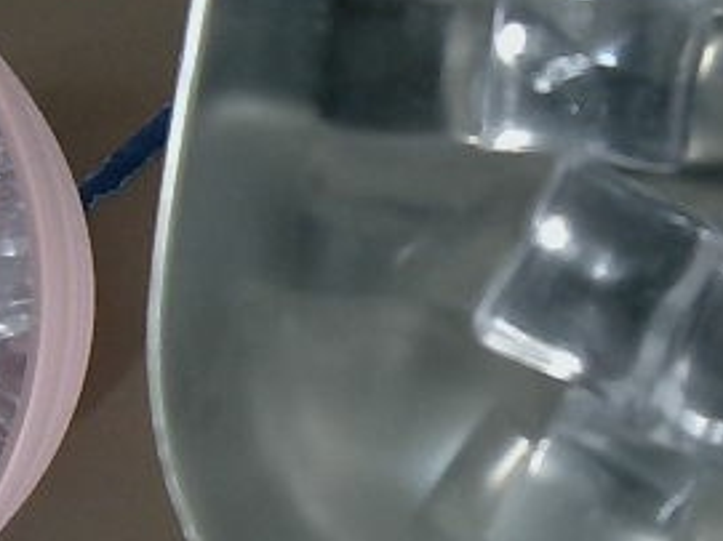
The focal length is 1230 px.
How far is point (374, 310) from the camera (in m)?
0.153
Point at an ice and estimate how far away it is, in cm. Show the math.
Location: (612, 257)
Endpoints: (545, 371), (652, 193)
Apparent size = √((652 − 545)² + (371 − 193)²) = 208 px
Physical size ≈ 2.5 cm
Depth = focal length × physical size ÷ apparent size = 1230 × 2.5 ÷ 208 = 14.8 cm
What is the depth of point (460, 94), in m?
0.158
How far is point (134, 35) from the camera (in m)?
0.375
